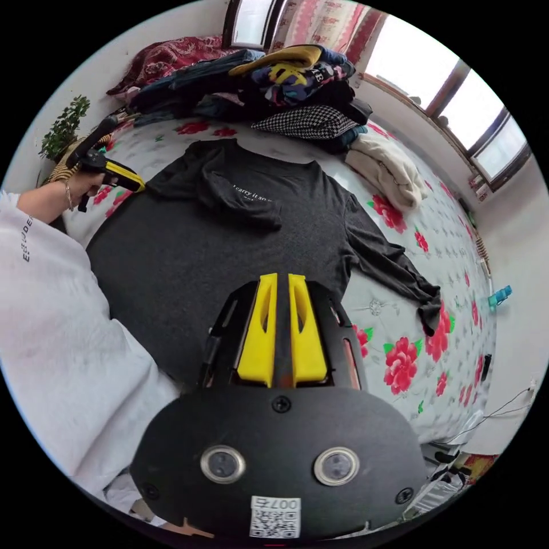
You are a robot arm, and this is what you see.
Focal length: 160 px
measured depth of pixel (346, 225) - 0.372 m
pixel (335, 182) camera distance - 0.419 m
pixel (153, 309) depth from viewpoint - 0.245 m
further back: pixel (215, 228) or pixel (218, 167) - Pixel (218, 167)
